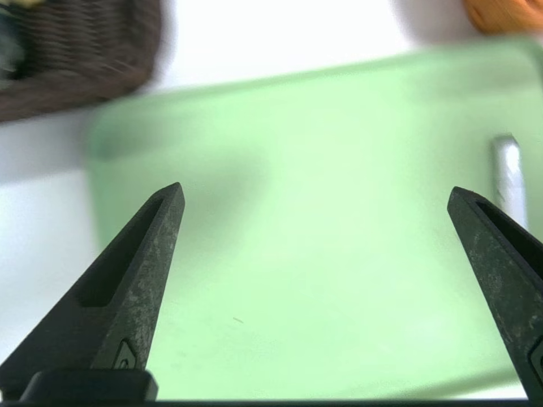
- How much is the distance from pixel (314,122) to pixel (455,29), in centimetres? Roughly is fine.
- Approximately 15 cm.
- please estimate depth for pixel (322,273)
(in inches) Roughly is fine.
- Approximately 11 in.
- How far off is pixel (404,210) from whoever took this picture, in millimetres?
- Approximately 287 mm.
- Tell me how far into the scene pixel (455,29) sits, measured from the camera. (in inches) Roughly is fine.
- Approximately 12 in.
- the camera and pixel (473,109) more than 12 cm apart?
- Yes.
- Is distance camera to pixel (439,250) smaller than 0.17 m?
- No.
